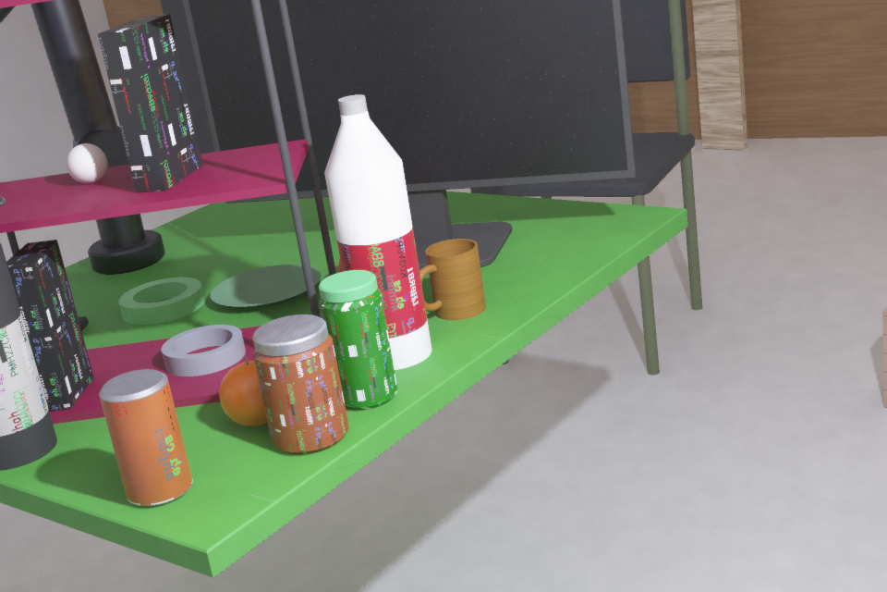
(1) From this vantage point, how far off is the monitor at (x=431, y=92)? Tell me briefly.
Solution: Approximately 172 centimetres.
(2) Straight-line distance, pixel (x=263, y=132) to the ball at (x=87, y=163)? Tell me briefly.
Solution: About 41 centimetres, straight-line.
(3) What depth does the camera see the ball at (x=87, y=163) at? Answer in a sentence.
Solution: The ball at (x=87, y=163) sits about 144 centimetres away.
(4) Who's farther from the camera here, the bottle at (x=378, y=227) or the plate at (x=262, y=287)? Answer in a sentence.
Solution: The plate is more distant.
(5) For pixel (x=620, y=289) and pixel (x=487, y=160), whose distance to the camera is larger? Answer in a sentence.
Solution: I think pixel (x=620, y=289).
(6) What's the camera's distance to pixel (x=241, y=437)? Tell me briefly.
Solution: Looks like 134 centimetres.
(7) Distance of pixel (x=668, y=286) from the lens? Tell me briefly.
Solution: About 335 centimetres from the camera.
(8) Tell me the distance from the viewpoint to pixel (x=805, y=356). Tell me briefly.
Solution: 284 centimetres or so.
